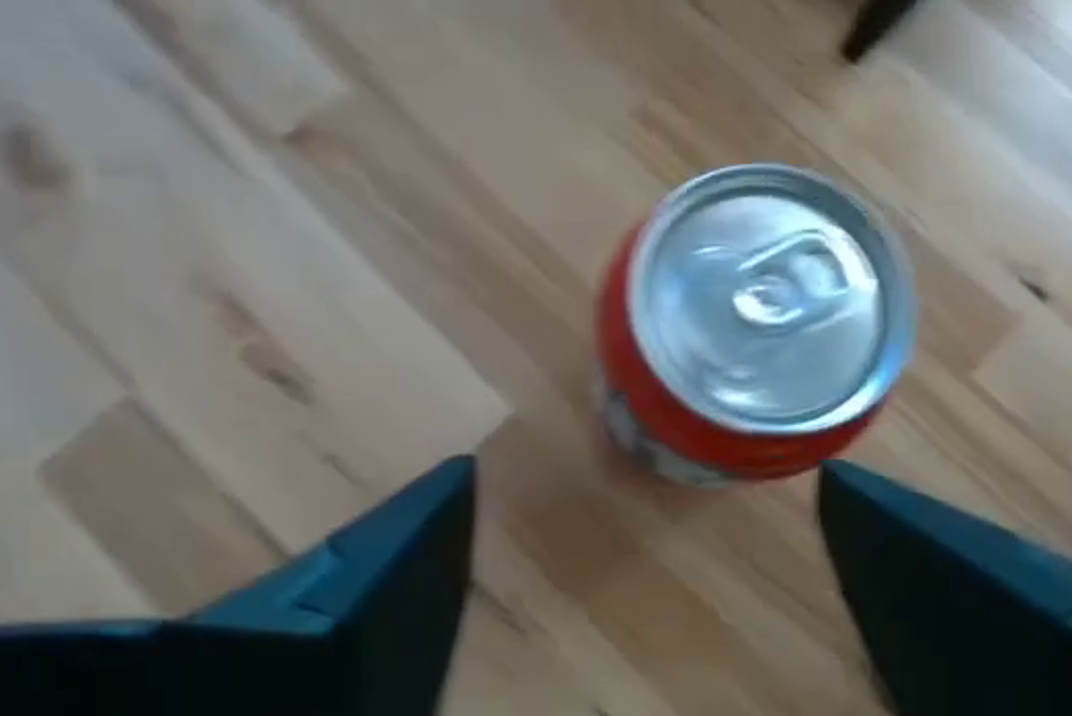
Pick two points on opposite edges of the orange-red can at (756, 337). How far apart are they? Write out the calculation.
Actual span ~ 6.5 cm
Opposite edges: (737, 167), (772, 479)
Span in pixels = sqrt((772 - 737)**2 + (479 - 167)**2) = 314 px
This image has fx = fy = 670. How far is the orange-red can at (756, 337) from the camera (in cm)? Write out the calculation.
Depth = focal length * actual span / span in pixels = 670 * 6.5 / 314 = 13.9 cm
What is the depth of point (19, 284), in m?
0.25
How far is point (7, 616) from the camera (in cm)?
22.2
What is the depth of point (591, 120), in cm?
27.4
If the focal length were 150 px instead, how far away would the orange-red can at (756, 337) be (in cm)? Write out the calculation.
Depth = focal length * actual span / span in pixels = 150 * 6.5 / 314 = 3.1 cm
